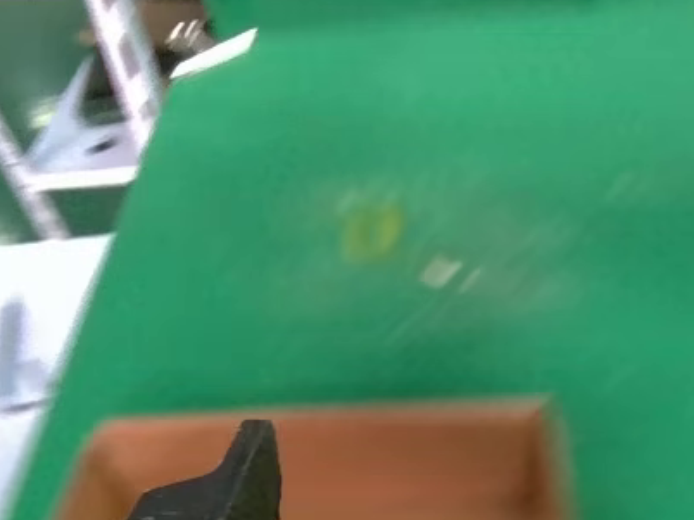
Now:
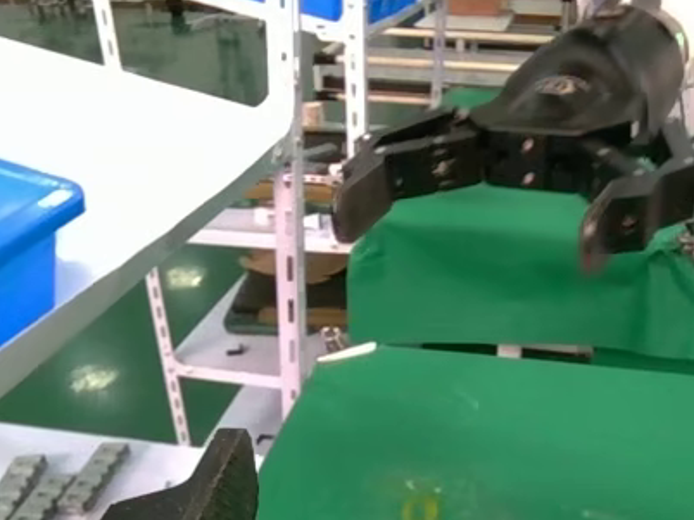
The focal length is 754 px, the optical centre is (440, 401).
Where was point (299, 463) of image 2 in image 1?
[178, 213]
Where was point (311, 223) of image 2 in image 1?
out of view
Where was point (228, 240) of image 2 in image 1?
out of view
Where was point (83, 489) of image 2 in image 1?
out of view
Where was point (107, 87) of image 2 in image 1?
out of view
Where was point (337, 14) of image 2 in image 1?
out of view
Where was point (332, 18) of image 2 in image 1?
out of view
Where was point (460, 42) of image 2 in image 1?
out of view
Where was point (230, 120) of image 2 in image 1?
out of view
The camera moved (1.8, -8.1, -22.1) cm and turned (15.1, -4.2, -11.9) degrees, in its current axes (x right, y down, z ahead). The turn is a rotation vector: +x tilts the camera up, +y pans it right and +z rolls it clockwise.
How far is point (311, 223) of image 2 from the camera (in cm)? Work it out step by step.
Same point in image 1: out of view, so can't triangulate
Estimated depth ≈ 153.0 cm
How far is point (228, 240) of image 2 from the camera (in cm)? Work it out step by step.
Same point in image 1: out of view, so can't triangulate
Estimated depth ≈ 149.2 cm
